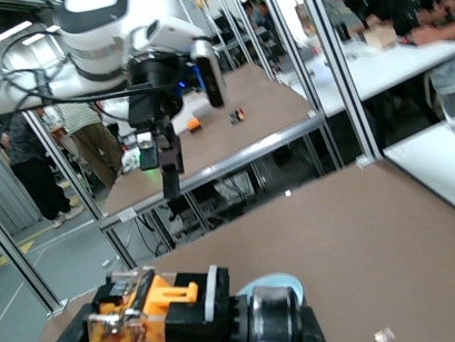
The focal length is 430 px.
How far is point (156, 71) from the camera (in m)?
0.555
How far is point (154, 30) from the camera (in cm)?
55.2
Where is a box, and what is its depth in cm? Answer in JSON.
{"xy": [381, 38], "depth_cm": 257.6}
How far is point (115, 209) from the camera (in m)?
2.114
